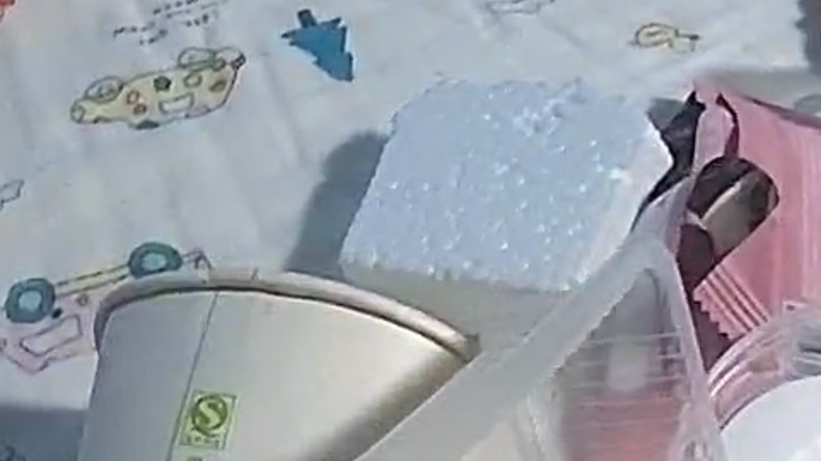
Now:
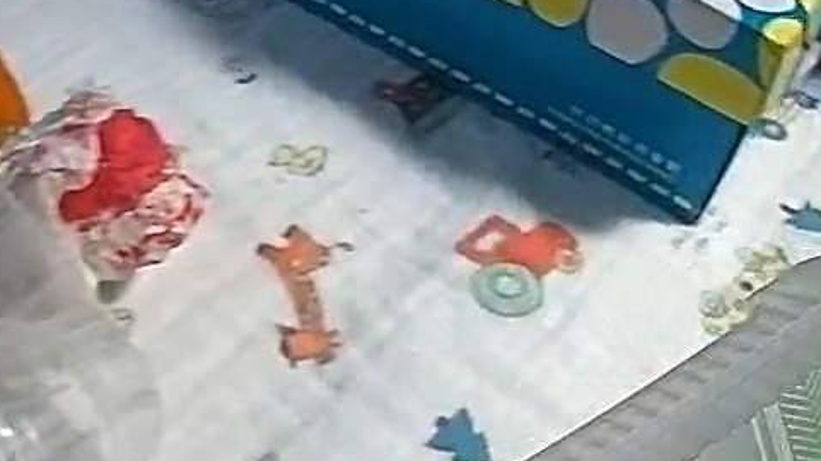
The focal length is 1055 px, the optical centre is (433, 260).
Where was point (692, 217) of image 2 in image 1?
out of view
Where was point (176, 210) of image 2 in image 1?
out of view
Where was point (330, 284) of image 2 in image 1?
out of view
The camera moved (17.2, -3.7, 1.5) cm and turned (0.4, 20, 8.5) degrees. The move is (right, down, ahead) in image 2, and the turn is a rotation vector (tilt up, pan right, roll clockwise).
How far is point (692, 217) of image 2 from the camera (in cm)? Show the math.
Same point in image 1: out of view, so can't triangulate
Depth ≈ 35.8 cm
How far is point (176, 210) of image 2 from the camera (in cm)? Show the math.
Same point in image 1: out of view, so can't triangulate
Depth ≈ 28.4 cm
